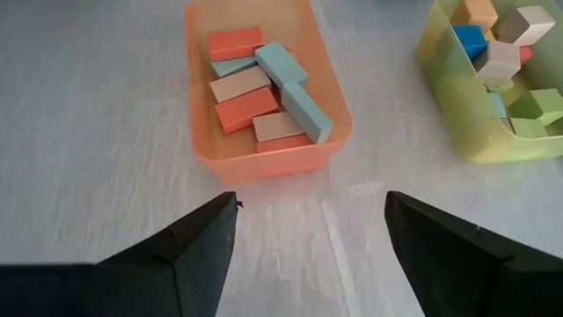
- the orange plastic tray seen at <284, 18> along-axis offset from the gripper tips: 0.25 metres
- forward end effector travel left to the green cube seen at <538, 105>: 0.19 metres
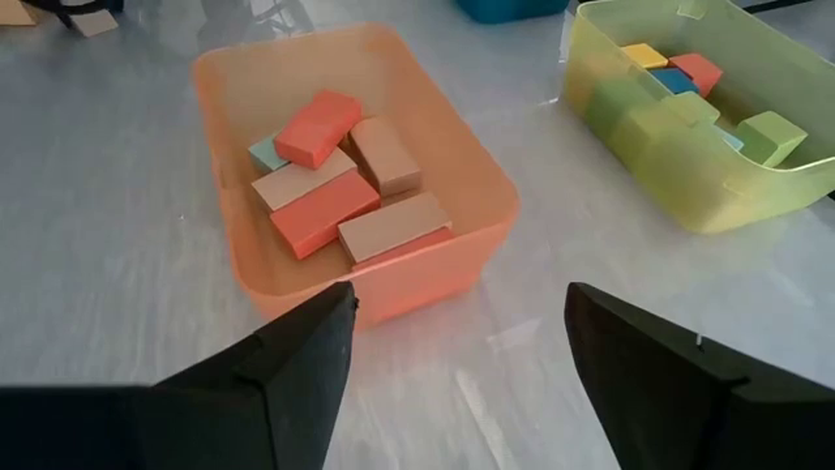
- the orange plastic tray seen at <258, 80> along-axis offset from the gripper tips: 0.19 metres
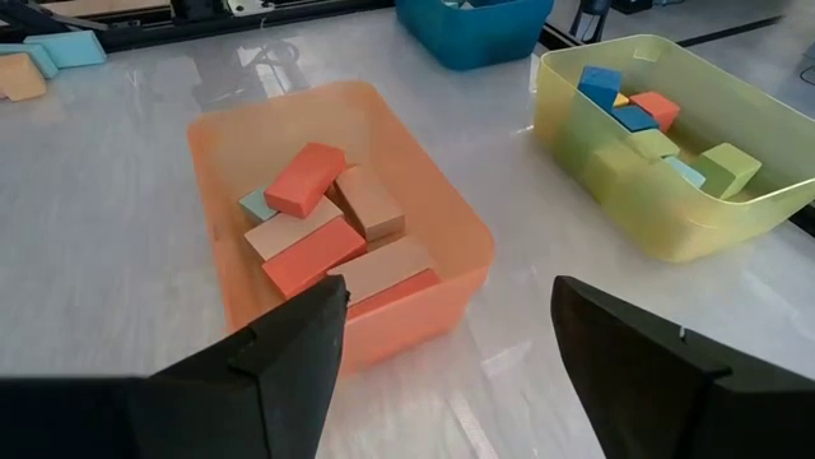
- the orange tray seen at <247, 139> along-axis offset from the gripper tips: 0.19 metres
